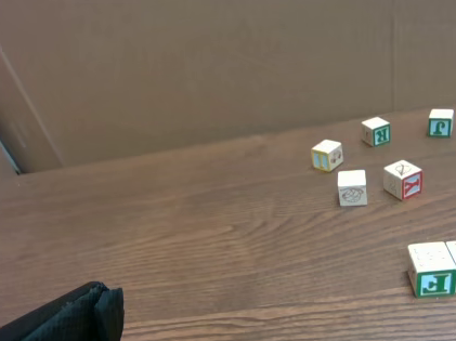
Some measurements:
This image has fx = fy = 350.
How far forward along the approach axis does the pale cube at [432, 271] sit relative to the gripper's fingertips?
A) 3.5 cm
B) 8.6 cm
C) 13.6 cm
D) 5.5 cm
C

Tell me whether the pale cube at [432, 271] is left or right of the end effector.
A) right
B) left
A

